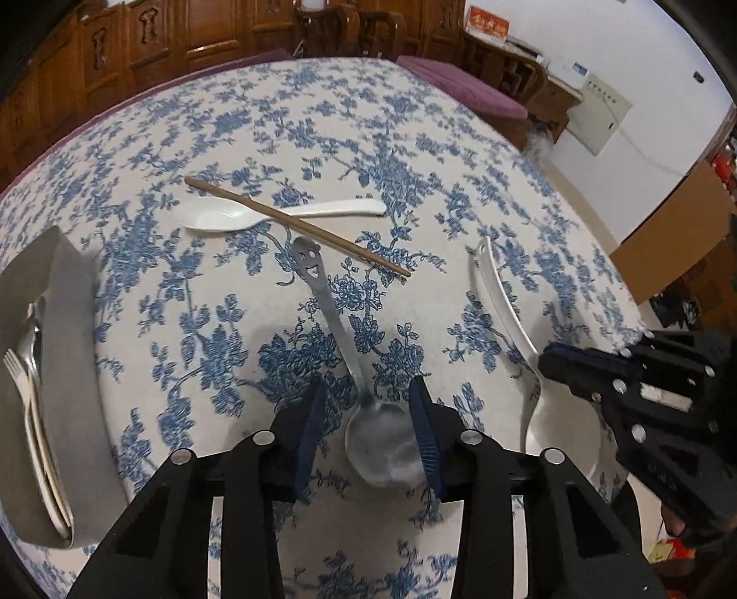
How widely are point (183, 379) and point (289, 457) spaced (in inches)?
4.04

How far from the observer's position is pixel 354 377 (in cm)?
15.2

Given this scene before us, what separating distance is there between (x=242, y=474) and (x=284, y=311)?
0.365ft

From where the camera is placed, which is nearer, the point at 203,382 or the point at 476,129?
the point at 203,382

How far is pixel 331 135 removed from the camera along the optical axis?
25.1cm

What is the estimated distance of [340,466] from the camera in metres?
0.130

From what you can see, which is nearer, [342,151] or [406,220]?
[406,220]

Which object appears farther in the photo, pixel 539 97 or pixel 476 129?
pixel 539 97

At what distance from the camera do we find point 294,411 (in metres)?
0.093

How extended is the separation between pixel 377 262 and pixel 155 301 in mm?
152

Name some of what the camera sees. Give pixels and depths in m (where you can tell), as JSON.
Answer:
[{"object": "brown chopstick", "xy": [300, 226], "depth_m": 0.182}, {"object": "steel spoon", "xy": [335, 324], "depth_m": 0.163}, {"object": "metal tray", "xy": [69, 350]}]

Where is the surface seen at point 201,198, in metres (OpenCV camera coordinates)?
(-0.137, -0.095, 0.190)

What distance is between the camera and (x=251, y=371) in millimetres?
143

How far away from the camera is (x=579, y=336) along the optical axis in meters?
0.194

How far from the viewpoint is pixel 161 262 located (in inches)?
6.31

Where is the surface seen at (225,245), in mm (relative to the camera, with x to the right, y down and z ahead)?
(-98, -47, 174)

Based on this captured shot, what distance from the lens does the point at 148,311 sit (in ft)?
0.473
